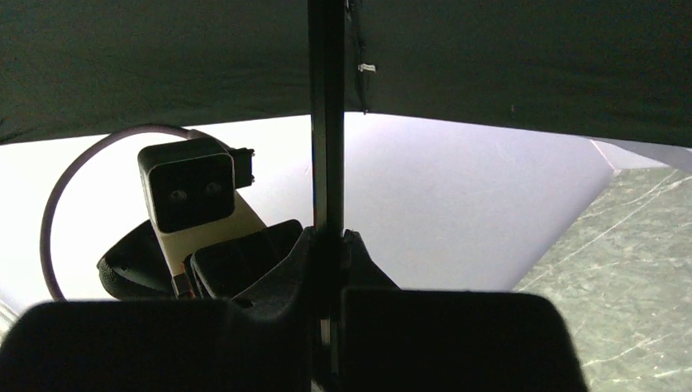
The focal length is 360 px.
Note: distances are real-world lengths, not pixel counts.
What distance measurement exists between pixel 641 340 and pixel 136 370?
577 millimetres

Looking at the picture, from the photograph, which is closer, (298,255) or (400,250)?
(298,255)

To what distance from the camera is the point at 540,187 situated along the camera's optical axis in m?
0.729

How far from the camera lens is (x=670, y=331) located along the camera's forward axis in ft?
1.358

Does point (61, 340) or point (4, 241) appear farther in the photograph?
point (4, 241)

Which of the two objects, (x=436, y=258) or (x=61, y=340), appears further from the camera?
(x=436, y=258)

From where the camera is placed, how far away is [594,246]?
0.613m

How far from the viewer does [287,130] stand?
2.263 ft

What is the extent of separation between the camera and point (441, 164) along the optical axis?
715 millimetres

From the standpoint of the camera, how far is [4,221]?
64.3 cm

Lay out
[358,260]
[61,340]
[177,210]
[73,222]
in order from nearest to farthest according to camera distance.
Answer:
[61,340] < [358,260] < [177,210] < [73,222]

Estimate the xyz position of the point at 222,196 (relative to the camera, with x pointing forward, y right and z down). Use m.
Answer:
(0.202, -0.069, 0.000)

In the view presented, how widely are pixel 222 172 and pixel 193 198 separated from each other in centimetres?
2.0

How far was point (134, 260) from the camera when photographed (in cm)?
23.1

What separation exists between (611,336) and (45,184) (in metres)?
0.930

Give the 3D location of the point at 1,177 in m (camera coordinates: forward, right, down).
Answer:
(0.638, -0.610, -0.033)

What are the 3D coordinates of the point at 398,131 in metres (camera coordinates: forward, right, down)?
(0.709, 0.103, -0.127)

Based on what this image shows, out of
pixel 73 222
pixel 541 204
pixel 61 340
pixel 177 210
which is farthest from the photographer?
pixel 541 204

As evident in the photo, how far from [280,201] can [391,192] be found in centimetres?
21.7

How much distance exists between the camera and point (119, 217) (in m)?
0.644

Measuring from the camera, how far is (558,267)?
64.3cm

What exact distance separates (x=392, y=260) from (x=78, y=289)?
1.903 ft

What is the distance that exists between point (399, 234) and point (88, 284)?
22.90 inches
